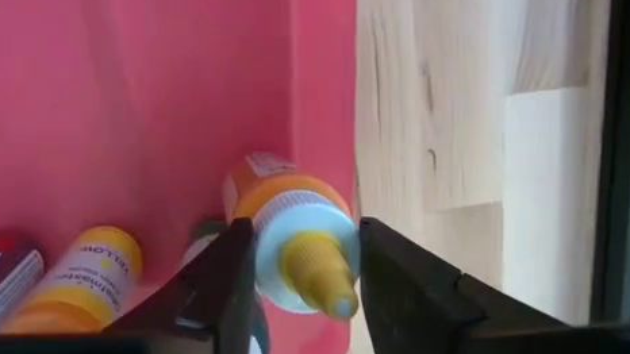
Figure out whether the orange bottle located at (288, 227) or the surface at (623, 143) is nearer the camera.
orange bottle located at (288, 227)
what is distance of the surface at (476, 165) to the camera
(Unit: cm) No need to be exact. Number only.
23
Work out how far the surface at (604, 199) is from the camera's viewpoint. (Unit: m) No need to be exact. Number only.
0.24
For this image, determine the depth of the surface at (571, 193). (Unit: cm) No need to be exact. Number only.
24
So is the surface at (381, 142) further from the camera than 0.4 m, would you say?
No
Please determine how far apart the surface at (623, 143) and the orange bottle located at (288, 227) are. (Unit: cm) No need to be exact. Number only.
20
